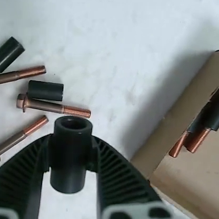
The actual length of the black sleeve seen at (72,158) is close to 42 millimeters.
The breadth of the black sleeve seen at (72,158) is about 26 millimeters.
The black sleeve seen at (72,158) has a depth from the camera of 121 millimeters.
